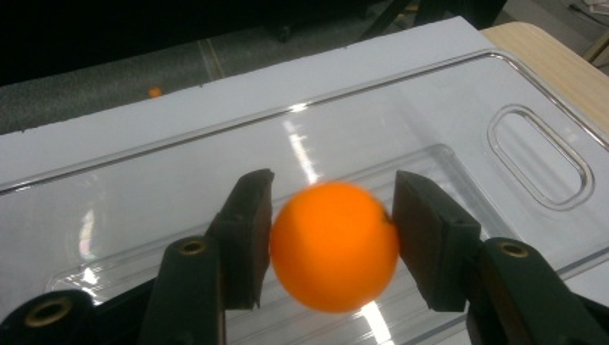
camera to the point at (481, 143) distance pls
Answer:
Approx. 21.0 centimetres.
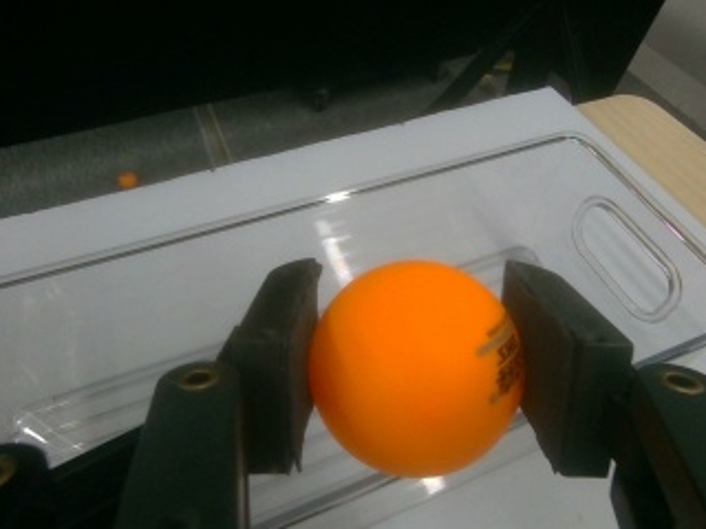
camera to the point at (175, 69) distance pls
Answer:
Approx. 105.7 centimetres.
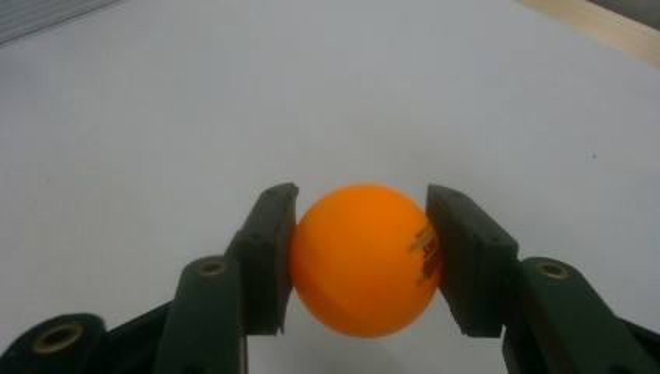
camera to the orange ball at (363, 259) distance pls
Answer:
Approx. 7.3 centimetres.
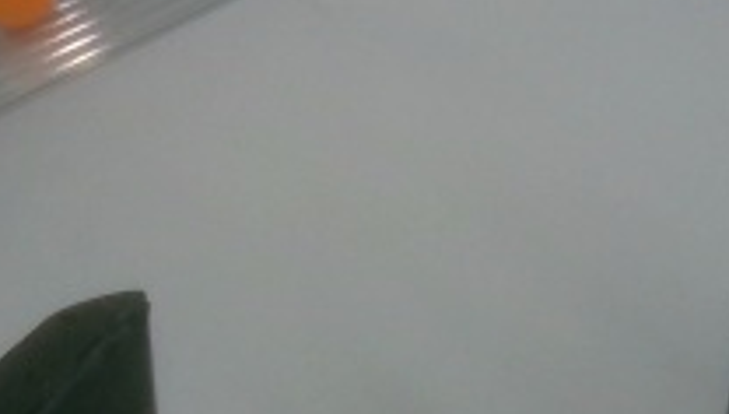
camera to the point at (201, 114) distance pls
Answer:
Approx. 28.6 centimetres.
